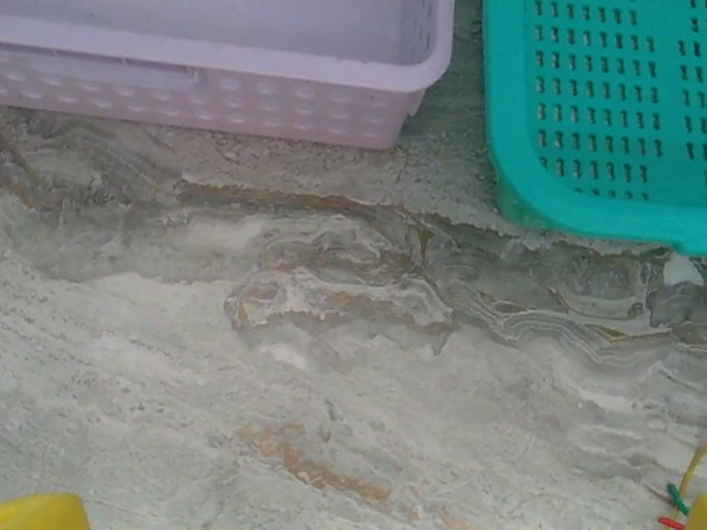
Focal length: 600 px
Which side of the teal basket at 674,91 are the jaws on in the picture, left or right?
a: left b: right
a

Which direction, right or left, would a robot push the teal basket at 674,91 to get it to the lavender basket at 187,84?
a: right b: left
b

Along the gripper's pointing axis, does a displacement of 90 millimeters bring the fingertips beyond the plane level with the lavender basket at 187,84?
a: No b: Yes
a

